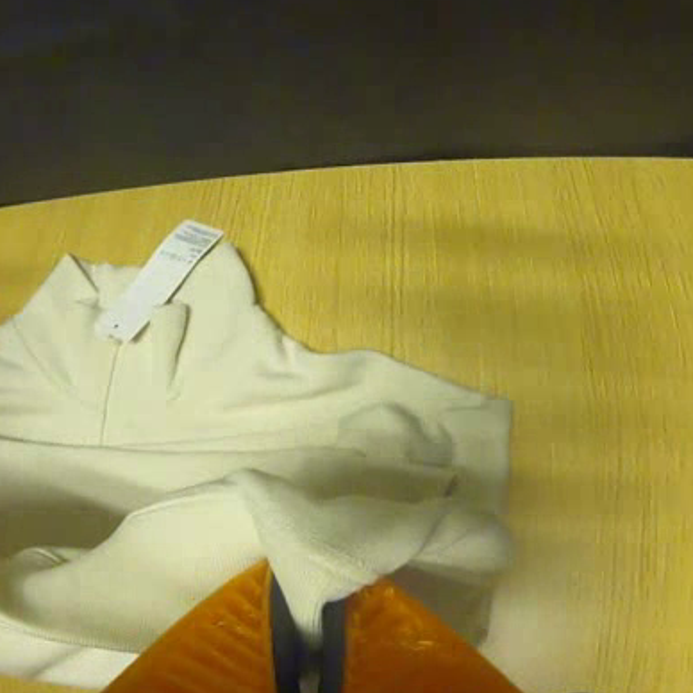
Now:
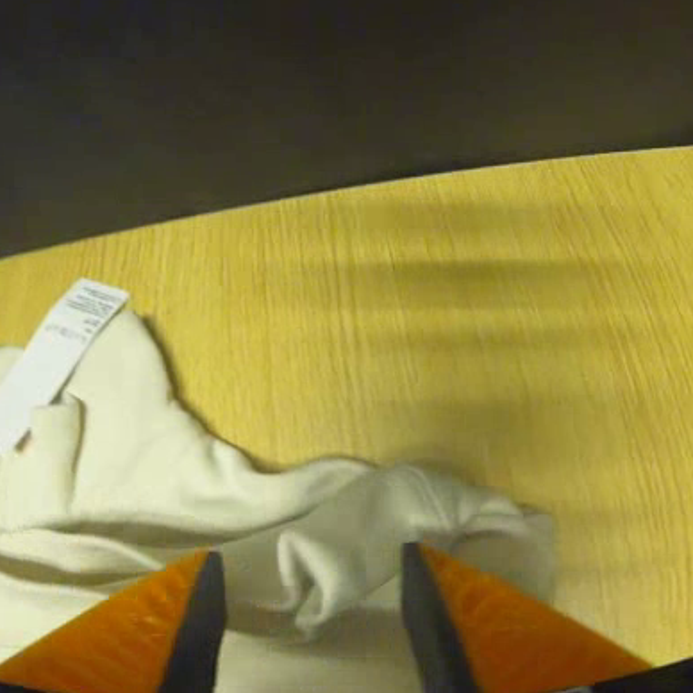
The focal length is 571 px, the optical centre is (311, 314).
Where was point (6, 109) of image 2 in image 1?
[150, 85]
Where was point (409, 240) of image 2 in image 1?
[445, 206]
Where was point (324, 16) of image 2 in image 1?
[394, 41]
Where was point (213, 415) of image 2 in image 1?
[286, 317]
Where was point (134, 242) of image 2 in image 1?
[230, 187]
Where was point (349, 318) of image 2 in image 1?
[393, 259]
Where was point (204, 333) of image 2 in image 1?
[284, 259]
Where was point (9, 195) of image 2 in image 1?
[140, 148]
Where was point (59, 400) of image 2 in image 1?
[170, 303]
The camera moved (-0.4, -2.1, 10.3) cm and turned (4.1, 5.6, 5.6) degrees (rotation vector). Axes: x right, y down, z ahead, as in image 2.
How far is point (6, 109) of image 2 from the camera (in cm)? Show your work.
Same point in image 1: (150, 85)
Lens distortion: too large to triangulate
Estimated depth ≈ 24.0 cm
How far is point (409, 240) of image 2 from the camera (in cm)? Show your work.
Same point in image 1: (445, 206)
Lens distortion: too large to triangulate
Estimated depth ≈ 29.9 cm
